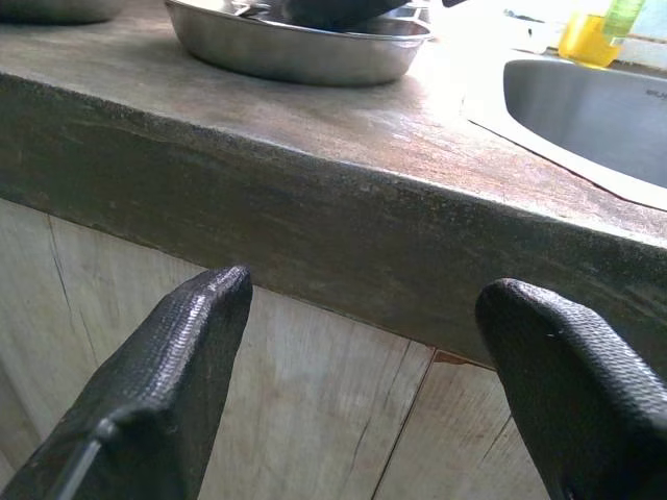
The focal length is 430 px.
Depth to the spot at pixel 364,91, please. I need it in cm. Just the number.
26.1

From where this photo was taken, how far away is the spot at pixel 485,169? I need it in cm. Just the number.
18.0

Is it the case that the spot at pixel 324,83 is closer to the camera than the spot at pixel 319,278? True or false?
false

How far away from the viewer does the spot at pixel 622,51 sit? I need it in cm. Just the number.
56.6

Length of the straight line joining the spot at pixel 479,122 and the spot at pixel 485,169? I need it in cm. Just the number.
7.1

How much is the distance from the spot at pixel 622,51 to the spot at pixel 324,83? I need it in cm. Just the number.
52.8

depth from camera for the spot at pixel 479,122
I need it in cm. Just the number.
23.8

Where along the depth axis is the spot at pixel 260,465, counting from the camera? I need it in cm. Just the number.
34.8

